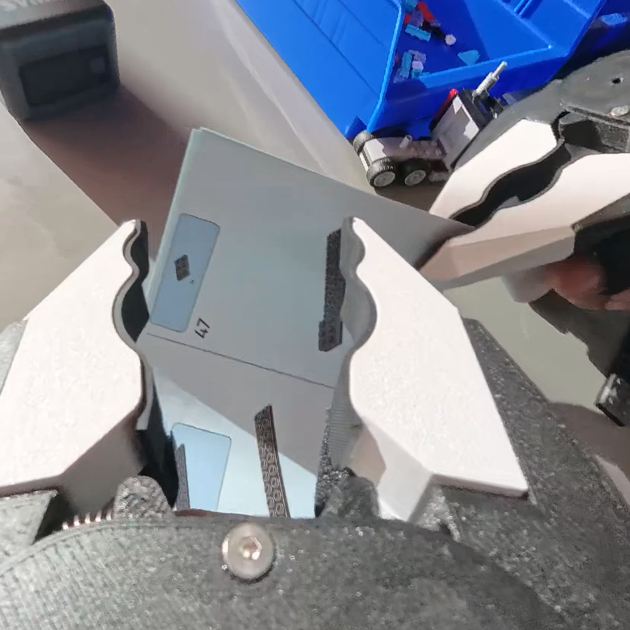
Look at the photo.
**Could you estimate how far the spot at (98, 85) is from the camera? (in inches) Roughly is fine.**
around 10 in

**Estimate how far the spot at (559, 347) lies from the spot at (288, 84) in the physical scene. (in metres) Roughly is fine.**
around 0.26 m

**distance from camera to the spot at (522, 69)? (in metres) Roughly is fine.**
around 0.33 m

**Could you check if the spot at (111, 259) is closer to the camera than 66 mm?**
no

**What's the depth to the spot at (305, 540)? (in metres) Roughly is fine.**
around 0.06 m

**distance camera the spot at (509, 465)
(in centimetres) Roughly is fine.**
around 7 cm

